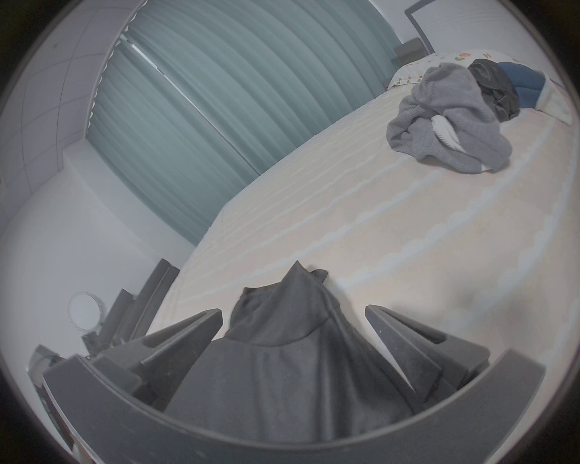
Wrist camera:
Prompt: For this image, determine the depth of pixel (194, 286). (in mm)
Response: roughly 479 millimeters

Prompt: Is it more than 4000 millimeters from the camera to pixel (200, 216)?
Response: no

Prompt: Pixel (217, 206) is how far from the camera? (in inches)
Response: roughly 69.0 inches

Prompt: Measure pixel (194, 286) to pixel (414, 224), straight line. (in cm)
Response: roughly 61.0 centimeters

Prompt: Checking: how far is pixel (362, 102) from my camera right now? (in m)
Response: roughly 0.977 meters

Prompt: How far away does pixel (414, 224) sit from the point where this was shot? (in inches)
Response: roughly 5.6 inches

